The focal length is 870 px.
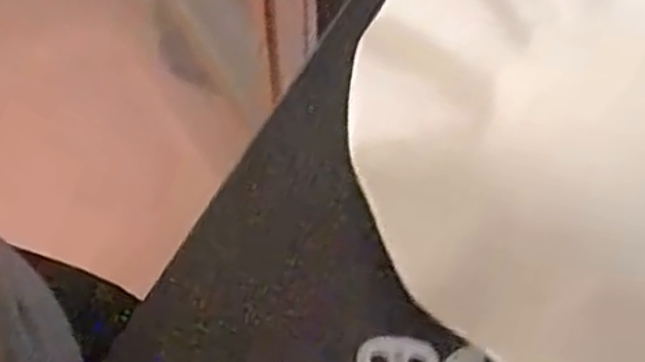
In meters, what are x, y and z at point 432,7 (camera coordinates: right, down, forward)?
(0.035, -0.055, 0.280)

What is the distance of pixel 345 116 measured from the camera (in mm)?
260

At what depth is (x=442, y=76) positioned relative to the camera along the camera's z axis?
27.5cm

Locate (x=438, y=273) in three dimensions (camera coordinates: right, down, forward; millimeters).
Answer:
(32, 25, 238)

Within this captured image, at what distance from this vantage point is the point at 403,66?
0.272m

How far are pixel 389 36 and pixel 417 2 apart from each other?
1.6 centimetres

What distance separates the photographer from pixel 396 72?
27.0cm

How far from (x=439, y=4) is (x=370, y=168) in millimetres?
62

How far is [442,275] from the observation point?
0.780 feet

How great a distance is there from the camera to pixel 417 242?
0.245 m

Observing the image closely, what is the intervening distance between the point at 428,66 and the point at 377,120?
28 millimetres

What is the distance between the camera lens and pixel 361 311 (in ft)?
0.864

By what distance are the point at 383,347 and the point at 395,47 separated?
9.3 centimetres

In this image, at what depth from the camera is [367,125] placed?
0.261 m

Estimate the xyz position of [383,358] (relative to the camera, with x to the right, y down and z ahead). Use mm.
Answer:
(17, 49, 241)

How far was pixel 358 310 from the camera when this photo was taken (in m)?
0.263
